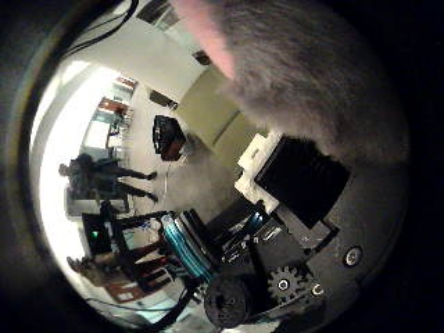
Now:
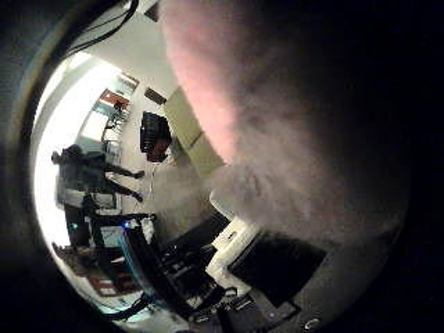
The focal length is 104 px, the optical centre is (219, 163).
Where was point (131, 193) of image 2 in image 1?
[145, 195]
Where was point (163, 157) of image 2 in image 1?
[178, 156]
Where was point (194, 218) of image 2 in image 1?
[214, 209]
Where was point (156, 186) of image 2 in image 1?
[171, 185]
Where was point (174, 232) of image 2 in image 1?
hidden
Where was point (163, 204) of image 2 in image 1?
[180, 200]
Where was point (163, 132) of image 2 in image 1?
[176, 132]
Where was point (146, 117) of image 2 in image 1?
[159, 120]
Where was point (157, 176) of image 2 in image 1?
[171, 176]
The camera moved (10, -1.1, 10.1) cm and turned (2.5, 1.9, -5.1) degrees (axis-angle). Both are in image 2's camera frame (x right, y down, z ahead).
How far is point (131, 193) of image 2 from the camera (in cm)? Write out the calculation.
In image 1: (145, 195)
Lens distortion: too large to triangulate
Depth by eye: about 138.9 cm
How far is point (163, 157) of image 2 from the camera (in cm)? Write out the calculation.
In image 1: (178, 156)
Lens distortion: too large to triangulate
Depth by eye: about 106.7 cm
